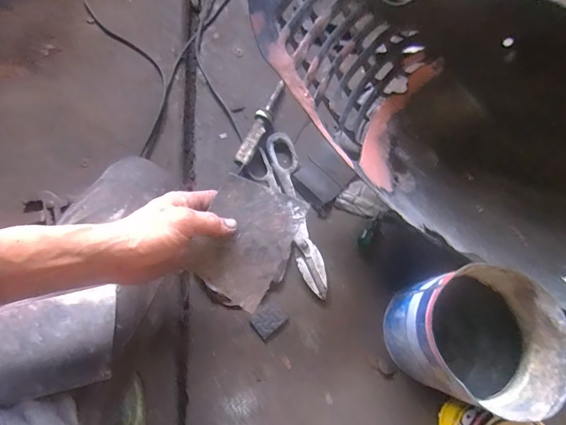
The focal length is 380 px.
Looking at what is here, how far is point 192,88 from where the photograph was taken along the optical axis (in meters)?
0.724

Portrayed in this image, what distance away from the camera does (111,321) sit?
370 millimetres

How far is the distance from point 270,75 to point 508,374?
598 millimetres

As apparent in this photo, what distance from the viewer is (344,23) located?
0.532 meters

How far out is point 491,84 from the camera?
2.026ft

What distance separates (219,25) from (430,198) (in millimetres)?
508

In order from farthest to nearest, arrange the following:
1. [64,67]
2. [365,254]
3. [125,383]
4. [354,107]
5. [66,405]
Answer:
[64,67], [365,254], [354,107], [125,383], [66,405]

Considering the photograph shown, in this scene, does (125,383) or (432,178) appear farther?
(432,178)

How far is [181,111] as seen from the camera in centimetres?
70.3

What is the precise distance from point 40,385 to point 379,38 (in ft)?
1.996

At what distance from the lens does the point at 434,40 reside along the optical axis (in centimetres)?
59.5

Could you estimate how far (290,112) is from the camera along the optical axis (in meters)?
0.678

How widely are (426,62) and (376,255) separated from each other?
0.327 metres

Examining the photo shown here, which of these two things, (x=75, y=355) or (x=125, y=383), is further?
(x=125, y=383)

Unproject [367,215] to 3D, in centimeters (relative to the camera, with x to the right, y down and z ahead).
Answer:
(14.6, 0.5, 65.7)

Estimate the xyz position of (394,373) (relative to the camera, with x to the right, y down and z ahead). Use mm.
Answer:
(174, 251, 595)

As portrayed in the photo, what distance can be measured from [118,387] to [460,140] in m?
0.642

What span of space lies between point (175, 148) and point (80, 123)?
0.553ft

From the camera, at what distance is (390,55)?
60.6 centimetres

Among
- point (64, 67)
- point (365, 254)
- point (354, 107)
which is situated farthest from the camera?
point (64, 67)

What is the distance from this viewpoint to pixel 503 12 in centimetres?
55.3

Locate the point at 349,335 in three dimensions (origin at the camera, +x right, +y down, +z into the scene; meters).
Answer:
(0.106, 0.197, 0.610)
